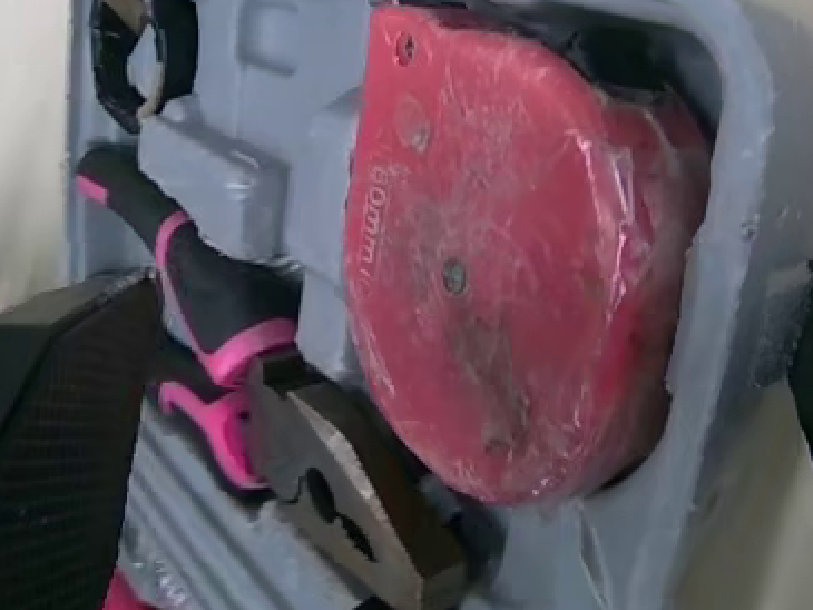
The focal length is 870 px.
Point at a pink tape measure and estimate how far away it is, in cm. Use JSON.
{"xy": [515, 274], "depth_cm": 9.5}
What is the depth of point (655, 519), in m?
0.09
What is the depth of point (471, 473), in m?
0.10
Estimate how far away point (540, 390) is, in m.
0.09
